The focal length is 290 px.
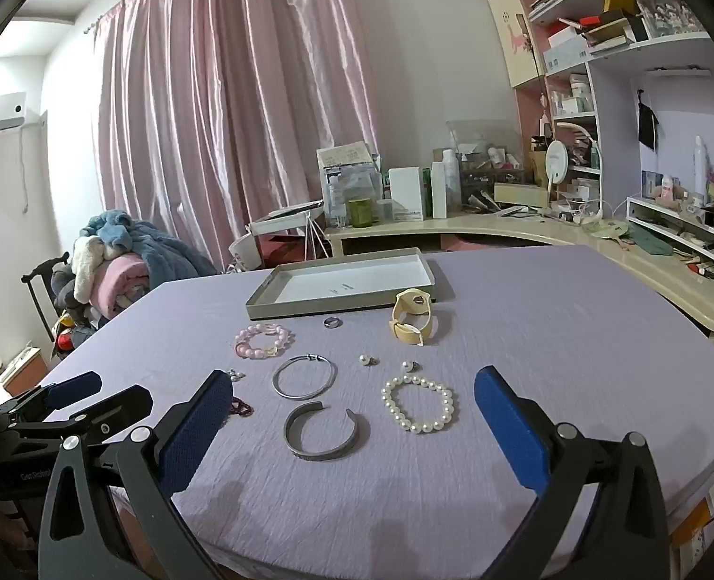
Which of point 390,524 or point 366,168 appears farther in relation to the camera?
point 366,168

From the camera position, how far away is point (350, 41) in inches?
36.10

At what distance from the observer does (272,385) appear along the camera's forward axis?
30.4 centimetres

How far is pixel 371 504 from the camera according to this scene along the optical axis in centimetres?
16.7

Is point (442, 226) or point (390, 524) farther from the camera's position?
point (442, 226)

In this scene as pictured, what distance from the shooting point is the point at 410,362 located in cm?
29.8

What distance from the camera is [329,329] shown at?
398mm

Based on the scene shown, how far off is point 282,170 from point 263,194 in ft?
0.54

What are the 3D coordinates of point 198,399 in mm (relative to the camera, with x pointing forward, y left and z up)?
(79, 51, -35)

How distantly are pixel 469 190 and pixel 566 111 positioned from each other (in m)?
0.55

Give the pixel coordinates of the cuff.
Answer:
(325, 432)

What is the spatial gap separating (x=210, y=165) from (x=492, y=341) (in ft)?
4.50

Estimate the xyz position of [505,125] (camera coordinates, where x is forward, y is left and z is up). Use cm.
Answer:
(106.5, -68.9, 75.9)

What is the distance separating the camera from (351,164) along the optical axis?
102.5 cm

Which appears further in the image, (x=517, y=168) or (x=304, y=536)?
(x=517, y=168)

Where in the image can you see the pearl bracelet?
(419, 404)

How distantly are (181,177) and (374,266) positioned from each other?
120.4 cm

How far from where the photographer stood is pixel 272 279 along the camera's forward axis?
569 millimetres

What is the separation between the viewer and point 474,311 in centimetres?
38.2
